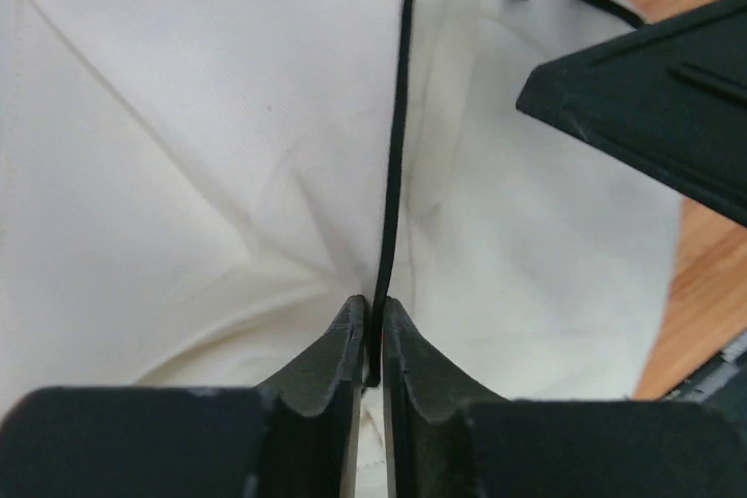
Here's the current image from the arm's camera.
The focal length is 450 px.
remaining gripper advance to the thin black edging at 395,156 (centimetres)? 9.3
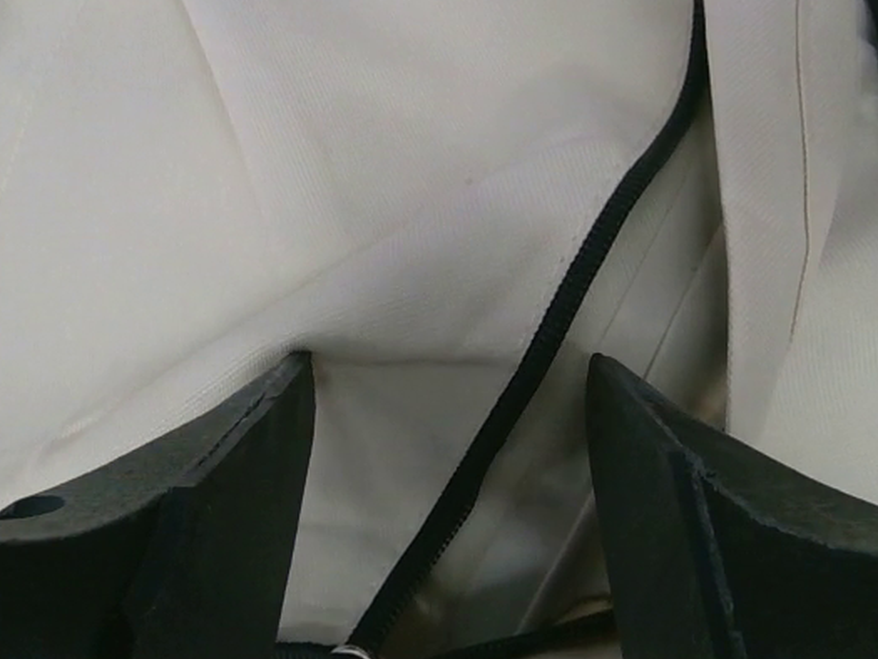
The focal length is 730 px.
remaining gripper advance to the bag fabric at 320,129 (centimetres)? 5.7
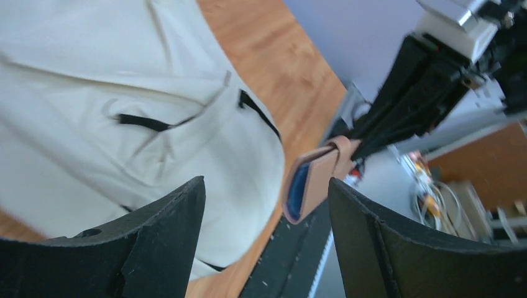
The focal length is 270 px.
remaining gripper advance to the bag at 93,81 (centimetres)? 12.8
